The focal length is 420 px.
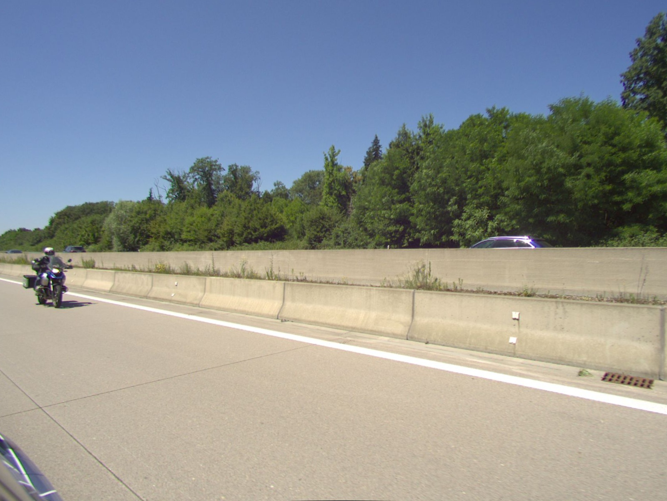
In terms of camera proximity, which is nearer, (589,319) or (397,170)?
(589,319)

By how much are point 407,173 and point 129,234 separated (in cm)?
5861

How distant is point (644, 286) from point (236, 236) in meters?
50.7

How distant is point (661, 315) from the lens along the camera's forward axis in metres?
4.91

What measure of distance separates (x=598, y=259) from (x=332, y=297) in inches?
196

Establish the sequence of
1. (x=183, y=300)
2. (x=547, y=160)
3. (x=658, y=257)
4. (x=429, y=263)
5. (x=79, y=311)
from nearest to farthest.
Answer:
(x=658, y=257) < (x=429, y=263) < (x=79, y=311) < (x=183, y=300) < (x=547, y=160)

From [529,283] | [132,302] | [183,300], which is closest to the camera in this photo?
[529,283]

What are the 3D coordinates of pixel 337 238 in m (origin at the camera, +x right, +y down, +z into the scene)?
(0.47, -1.17, 41.26)

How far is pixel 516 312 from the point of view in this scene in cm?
604

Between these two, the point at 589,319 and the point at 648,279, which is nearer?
the point at 589,319

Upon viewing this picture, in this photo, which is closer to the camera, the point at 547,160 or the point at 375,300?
the point at 375,300

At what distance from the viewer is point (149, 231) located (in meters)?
75.4

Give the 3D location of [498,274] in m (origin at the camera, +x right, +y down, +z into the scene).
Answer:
(3.41, 0.47, 8.50)

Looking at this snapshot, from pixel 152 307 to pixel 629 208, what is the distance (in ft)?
102

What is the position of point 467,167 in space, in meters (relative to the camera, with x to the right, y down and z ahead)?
(10.17, -6.15, 31.39)

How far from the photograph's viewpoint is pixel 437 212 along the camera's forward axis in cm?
3195

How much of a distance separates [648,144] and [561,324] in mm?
27806

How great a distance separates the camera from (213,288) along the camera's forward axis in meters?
11.7

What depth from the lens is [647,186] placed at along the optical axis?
2539cm

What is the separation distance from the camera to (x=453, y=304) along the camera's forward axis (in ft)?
22.0

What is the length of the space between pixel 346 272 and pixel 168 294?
6044 millimetres

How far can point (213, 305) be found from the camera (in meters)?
11.4

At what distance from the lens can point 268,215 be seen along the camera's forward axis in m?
53.1
